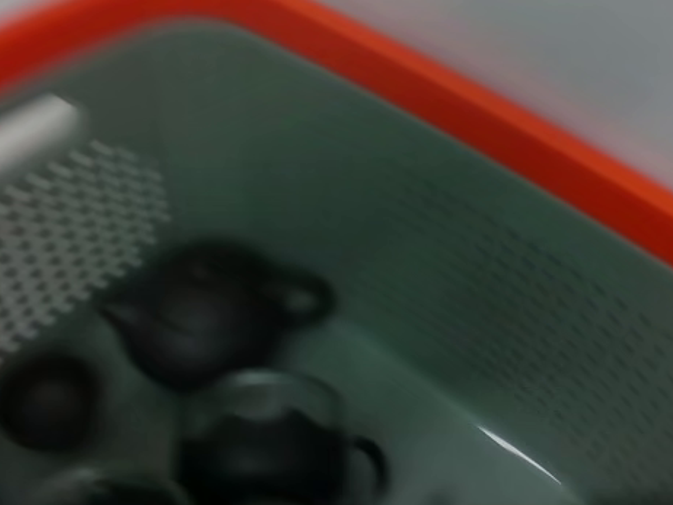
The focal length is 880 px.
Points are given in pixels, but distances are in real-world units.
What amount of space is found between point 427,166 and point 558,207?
58 mm

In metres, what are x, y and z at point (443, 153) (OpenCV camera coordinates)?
(0.041, -0.038, 0.339)

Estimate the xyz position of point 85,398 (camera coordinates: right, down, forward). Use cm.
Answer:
(-11.8, 6.9, 42.9)

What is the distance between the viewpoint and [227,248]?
1.470ft

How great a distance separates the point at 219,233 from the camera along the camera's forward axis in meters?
0.466

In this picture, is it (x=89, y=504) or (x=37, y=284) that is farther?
(x=37, y=284)

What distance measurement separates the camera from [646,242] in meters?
0.299

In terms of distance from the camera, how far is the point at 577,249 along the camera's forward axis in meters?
0.322

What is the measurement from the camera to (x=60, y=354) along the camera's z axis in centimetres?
43.8

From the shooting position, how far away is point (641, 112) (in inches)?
11.63

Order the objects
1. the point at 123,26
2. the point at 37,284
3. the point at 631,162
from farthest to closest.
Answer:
the point at 37,284, the point at 123,26, the point at 631,162

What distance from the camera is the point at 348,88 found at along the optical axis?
35.0 centimetres

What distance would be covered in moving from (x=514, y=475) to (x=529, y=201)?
0.164 meters

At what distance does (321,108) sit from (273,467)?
0.485 feet

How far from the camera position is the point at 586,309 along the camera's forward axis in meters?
0.340

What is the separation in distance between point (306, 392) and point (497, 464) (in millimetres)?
115

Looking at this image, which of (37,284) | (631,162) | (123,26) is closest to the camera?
(631,162)

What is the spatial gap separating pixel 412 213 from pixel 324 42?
0.267ft

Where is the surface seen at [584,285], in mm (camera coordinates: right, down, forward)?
(94, 13, 332)

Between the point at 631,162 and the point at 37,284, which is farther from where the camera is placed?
the point at 37,284

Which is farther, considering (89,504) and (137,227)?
(137,227)

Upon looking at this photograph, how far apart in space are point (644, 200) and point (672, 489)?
0.490 ft

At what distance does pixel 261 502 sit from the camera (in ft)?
1.151
